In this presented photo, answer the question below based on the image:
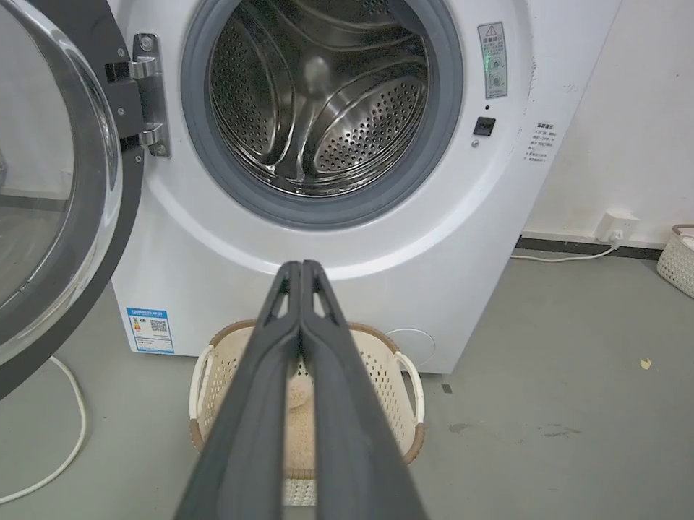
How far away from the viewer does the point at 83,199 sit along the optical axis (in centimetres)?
30.8

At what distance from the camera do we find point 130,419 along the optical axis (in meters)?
0.551

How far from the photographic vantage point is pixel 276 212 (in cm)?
50.6

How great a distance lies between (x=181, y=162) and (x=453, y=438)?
24.65 inches

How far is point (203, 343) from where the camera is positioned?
61.5cm

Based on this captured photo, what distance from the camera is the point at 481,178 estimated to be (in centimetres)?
49.3

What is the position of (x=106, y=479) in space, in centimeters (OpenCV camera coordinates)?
(-34.8, 32.0, 47.5)

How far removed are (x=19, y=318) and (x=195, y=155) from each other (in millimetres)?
271

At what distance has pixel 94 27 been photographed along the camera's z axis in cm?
29.1

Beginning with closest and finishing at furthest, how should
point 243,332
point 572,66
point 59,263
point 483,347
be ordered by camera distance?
point 59,263, point 572,66, point 243,332, point 483,347

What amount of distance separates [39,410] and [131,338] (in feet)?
0.596

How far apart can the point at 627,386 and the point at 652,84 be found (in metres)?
0.770

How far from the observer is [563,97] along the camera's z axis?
42.3 cm

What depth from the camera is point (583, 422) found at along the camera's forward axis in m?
0.701

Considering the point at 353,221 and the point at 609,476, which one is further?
the point at 609,476

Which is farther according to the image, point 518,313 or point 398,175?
point 518,313

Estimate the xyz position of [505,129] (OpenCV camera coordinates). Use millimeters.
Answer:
(198, -164, 457)

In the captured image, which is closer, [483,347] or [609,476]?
[609,476]

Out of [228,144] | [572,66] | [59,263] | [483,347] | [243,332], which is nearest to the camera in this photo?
[59,263]

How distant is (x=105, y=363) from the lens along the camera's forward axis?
0.624 meters

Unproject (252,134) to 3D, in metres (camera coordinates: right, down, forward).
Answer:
(-0.215, -0.284, 0.778)

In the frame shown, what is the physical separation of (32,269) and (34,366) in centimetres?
10.6

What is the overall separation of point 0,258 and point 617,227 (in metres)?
1.445
